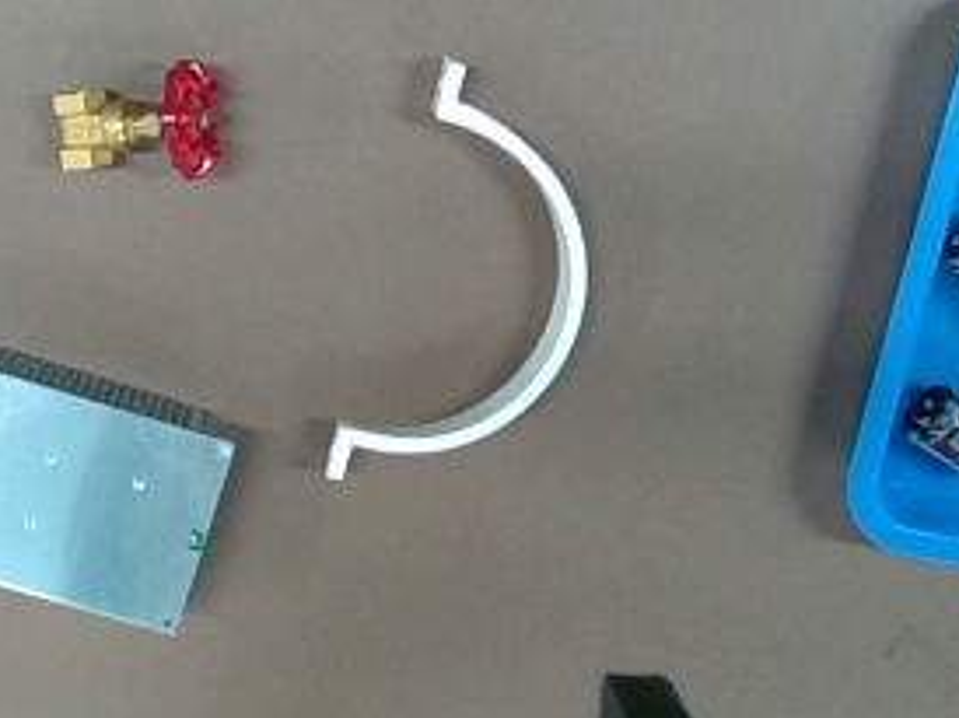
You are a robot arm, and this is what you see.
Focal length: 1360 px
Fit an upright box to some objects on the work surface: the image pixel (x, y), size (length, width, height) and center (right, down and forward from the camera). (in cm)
1. brass valve: [99, 127], [7.0, 4.4, 4.4], [-14.8, -10.6, 57.3] cm

